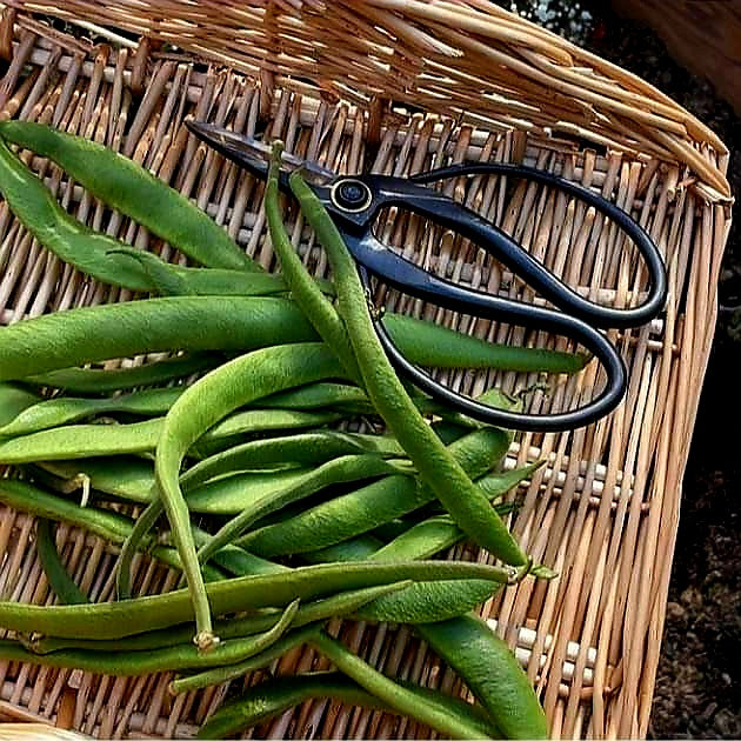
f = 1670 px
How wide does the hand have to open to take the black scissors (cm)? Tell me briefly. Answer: Somewhere near 8.9cm.
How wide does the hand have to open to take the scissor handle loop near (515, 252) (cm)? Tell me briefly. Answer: Somewhere near 3.8cm.
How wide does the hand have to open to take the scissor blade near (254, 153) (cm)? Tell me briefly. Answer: Somewhere near 1.2cm.
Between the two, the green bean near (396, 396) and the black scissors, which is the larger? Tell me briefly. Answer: the black scissors
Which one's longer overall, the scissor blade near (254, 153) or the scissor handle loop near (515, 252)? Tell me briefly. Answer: The bigger one is the scissor handle loop.
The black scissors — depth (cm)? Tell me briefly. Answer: Maybe 61.3cm.
